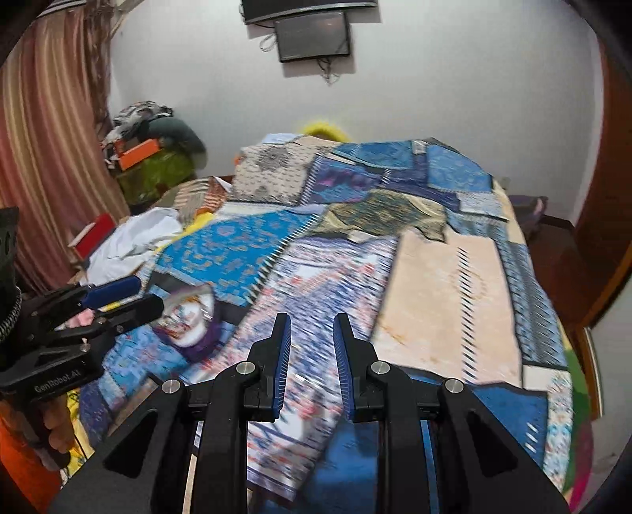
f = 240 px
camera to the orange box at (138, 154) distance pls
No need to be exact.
1160mm.

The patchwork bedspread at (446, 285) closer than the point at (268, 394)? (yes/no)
No.

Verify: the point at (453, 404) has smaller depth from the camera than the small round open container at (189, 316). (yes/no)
Yes.

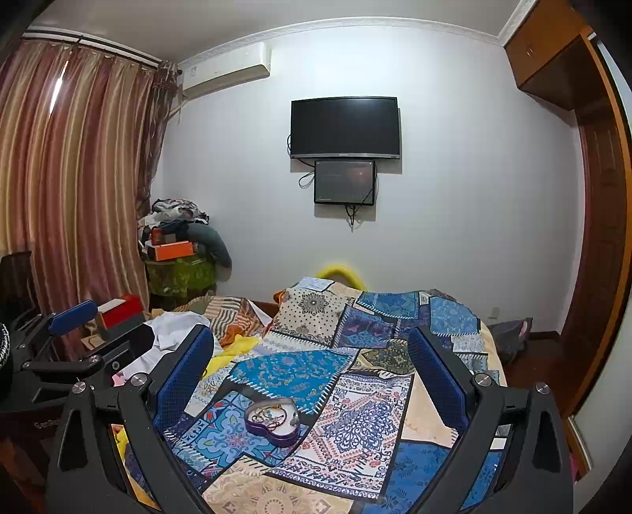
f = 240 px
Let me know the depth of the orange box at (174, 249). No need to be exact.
1512mm.

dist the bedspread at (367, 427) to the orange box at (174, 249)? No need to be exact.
1605mm.

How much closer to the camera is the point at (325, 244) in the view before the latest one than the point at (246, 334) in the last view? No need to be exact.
757mm.

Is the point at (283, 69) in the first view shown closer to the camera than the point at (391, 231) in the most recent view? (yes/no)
Yes.

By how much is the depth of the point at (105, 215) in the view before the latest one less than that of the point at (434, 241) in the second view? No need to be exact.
561mm.

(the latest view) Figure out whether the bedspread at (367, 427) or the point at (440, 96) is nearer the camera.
The bedspread at (367, 427).

